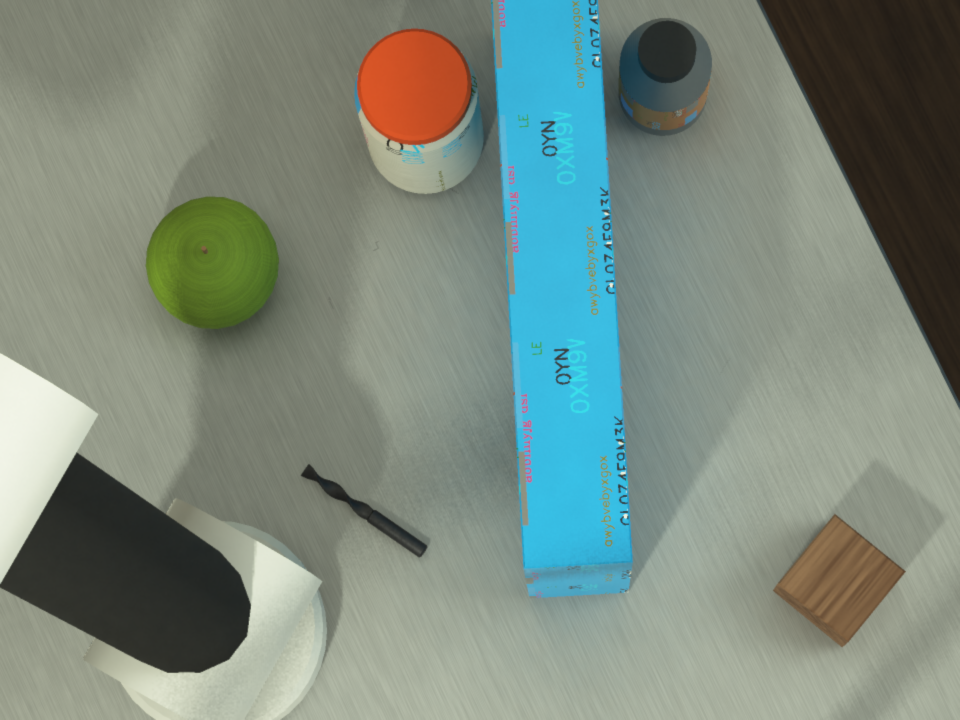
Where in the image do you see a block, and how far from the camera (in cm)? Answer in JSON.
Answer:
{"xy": [839, 580], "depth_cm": 177.2}

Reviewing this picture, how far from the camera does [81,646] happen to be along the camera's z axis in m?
1.83

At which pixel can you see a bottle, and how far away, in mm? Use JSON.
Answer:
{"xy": [664, 76], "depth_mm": 1761}

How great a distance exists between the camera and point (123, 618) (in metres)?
1.55

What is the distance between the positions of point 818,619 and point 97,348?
0.41m

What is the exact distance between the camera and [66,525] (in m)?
1.41

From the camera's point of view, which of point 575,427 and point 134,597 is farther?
point 575,427

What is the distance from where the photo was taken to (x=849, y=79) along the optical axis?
255.2 centimetres

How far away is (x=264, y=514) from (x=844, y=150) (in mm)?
842

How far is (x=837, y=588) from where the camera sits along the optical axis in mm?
1771

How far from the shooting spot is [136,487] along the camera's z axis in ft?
6.03

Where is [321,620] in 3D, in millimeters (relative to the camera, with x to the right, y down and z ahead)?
(-83, 136, 1793)

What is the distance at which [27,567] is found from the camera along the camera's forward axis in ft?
4.64

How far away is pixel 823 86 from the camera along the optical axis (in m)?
2.55

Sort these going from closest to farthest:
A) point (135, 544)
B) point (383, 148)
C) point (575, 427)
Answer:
1. point (135, 544)
2. point (575, 427)
3. point (383, 148)

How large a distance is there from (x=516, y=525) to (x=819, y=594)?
0.555 ft

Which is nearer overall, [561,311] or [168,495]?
[561,311]

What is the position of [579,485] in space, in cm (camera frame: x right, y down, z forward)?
(4.8, 6.0, 165.0)

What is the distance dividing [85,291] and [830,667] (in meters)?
0.45
